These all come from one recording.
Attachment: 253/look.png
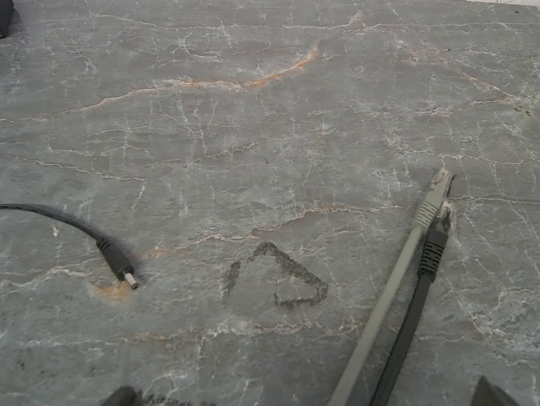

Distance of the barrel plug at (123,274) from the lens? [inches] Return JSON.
{"estimate_in": 7.5}

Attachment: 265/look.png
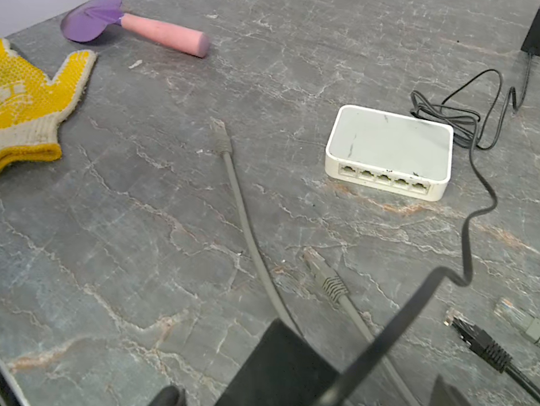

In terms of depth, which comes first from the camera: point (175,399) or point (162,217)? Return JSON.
{"estimate": "point (175,399)"}

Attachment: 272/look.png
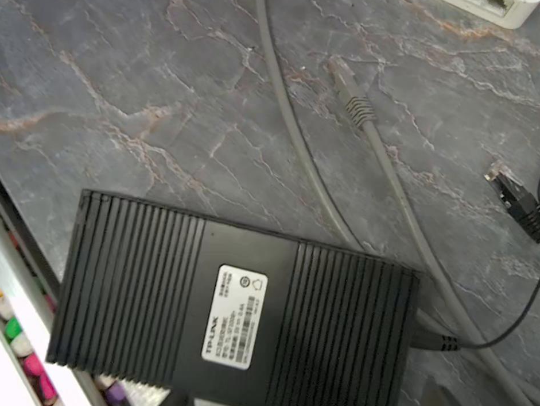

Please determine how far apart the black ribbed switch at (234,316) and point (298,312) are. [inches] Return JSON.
{"estimate_in": 1.1}

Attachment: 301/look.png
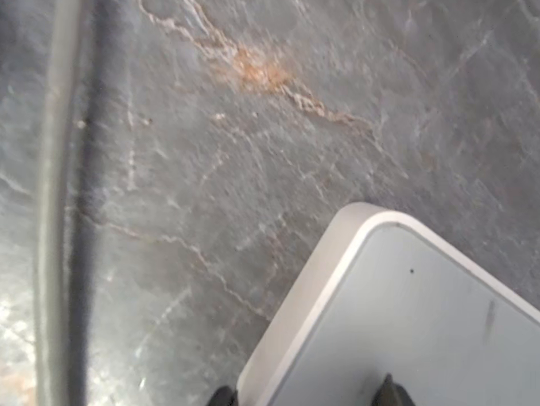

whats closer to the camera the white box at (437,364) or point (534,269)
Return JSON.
{"estimate": "white box at (437,364)"}

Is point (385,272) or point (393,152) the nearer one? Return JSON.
{"estimate": "point (385,272)"}

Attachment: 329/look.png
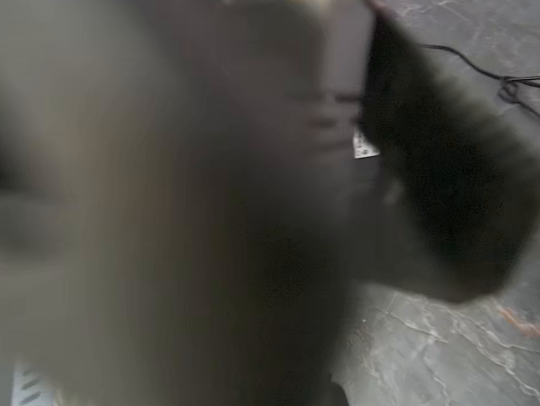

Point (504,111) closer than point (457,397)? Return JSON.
{"estimate": false}

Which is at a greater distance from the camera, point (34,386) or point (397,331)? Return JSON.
{"estimate": "point (34,386)"}

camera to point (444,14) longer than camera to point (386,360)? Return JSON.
{"estimate": true}

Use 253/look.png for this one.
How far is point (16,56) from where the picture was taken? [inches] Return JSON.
{"estimate_in": 11.9}

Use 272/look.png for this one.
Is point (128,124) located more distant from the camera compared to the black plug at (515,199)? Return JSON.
{"estimate": true}

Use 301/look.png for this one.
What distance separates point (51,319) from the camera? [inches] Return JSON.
{"estimate_in": 4.2}

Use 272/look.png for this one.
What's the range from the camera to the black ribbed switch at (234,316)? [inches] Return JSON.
{"estimate_in": 6.6}

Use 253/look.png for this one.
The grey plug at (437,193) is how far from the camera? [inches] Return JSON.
{"estimate_in": 7.9}

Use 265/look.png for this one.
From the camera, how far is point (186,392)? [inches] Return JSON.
{"estimate_in": 9.6}

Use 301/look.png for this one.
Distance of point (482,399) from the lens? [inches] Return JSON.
{"estimate_in": 3.8}

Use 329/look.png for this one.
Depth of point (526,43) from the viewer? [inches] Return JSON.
{"estimate_in": 12.6}

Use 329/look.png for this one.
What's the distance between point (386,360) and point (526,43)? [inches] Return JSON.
{"estimate_in": 11.2}

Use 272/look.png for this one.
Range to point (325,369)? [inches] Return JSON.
{"estimate_in": 6.2}

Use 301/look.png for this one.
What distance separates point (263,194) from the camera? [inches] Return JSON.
{"estimate_in": 4.3}

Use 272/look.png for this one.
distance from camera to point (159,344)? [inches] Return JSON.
{"estimate_in": 6.5}

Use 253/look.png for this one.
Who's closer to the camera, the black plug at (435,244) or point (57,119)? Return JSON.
{"estimate": "black plug at (435,244)"}

